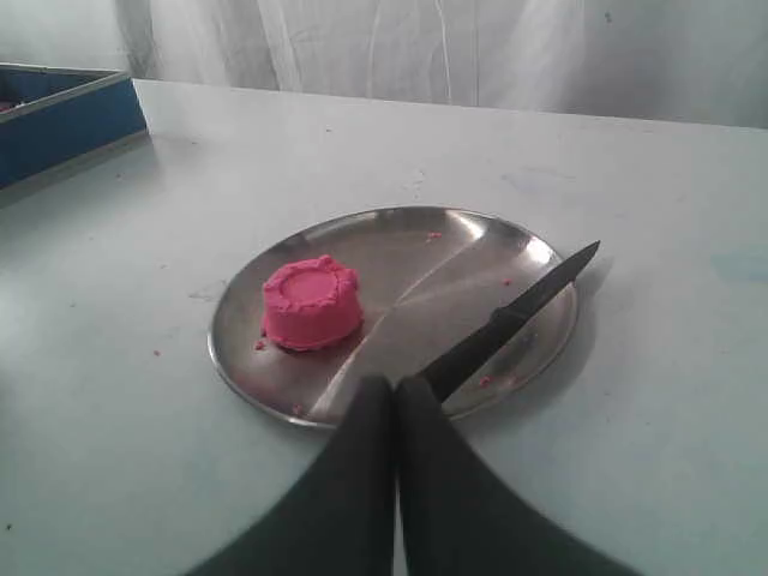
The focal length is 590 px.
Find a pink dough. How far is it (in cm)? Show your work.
Pixel: (312, 303)
Opposite edges: (263, 312), (358, 296)
Apparent size = √((358 − 263)² + (312 − 296)²) = 96 px
Real size ≈ 6.8 cm
Distance = focal length × real size ÷ apparent size = 590 × 6.8 ÷ 96 = 41.8 cm
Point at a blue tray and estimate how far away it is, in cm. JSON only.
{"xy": [60, 114], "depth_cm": 81.7}
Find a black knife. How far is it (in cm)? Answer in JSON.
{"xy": [504, 323], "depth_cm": 40.0}
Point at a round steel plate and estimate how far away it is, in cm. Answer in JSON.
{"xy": [396, 247], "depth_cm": 52.8}
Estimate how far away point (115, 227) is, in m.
0.641
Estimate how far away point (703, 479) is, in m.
0.306
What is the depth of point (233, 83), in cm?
120.6
